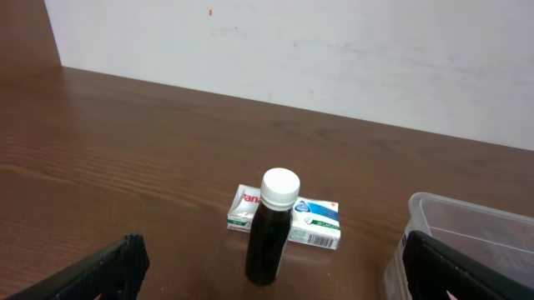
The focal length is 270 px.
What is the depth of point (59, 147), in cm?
38.7
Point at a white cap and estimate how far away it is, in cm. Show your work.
Position in the image: (280, 187)
Endpoints: (274, 209), (284, 169)
Size in the image = √((284 − 274)² + (209 − 169)²) = 41 px
Physical size ≈ 3.2 cm
Depth = focal length × physical size ÷ size in the image = 270 × 3.2 ÷ 41 = 21.1 cm
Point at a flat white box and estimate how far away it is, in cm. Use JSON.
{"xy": [313, 224], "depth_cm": 28.4}
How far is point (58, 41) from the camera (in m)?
0.617
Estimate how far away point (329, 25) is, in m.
0.523
